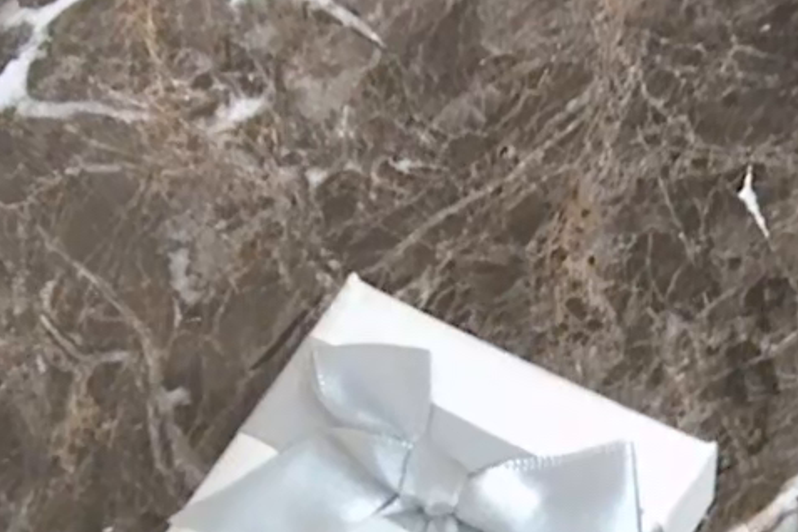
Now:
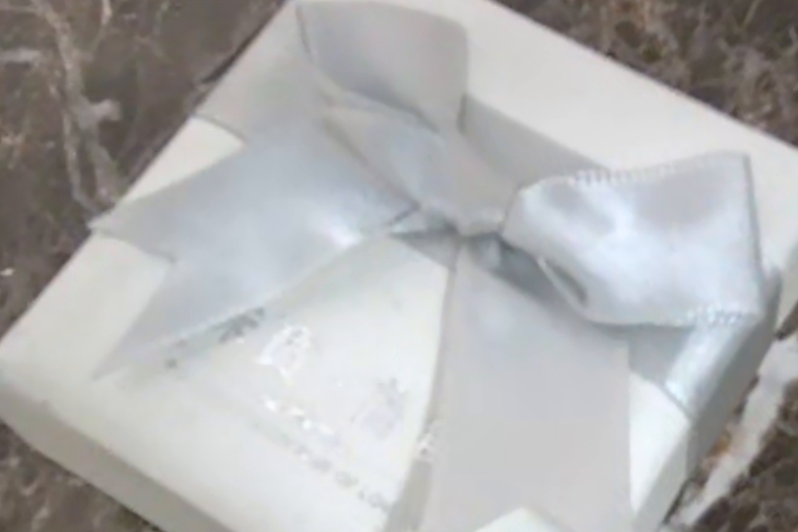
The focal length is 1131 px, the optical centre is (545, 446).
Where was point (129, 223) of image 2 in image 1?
[197, 516]
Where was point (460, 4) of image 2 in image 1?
[429, 332]
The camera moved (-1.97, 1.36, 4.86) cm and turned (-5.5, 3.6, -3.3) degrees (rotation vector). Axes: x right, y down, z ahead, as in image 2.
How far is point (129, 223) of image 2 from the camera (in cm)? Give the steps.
Match in image 1: (197, 516)
Lens distortion: small, but non-square pixels can throw off triangulation
Estimated depth ≈ 12.9 cm
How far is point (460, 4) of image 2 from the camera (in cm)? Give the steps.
Match in image 1: (429, 332)
Lens distortion: small, but non-square pixels can throw off triangulation
Estimated depth ≈ 14.3 cm
